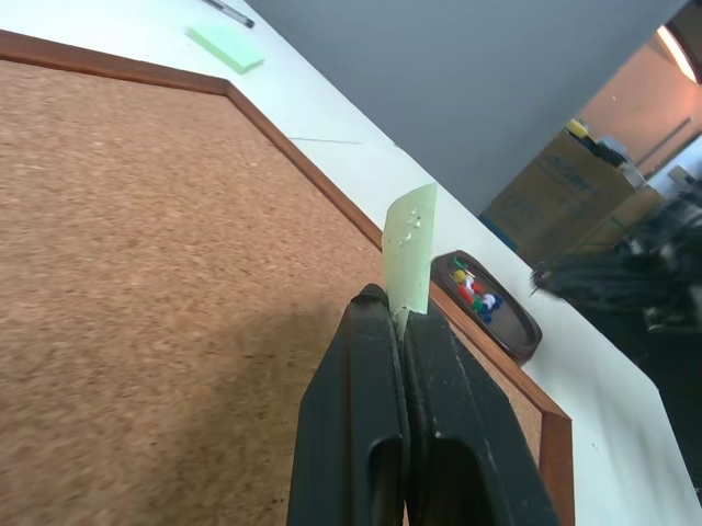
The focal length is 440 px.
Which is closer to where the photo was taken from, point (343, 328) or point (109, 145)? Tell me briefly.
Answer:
The nearer one is point (343, 328).
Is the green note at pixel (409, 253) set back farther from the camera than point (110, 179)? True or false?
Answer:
false
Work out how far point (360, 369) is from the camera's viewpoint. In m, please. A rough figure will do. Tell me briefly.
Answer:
Approximately 0.07 m.
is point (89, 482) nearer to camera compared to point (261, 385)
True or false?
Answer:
true
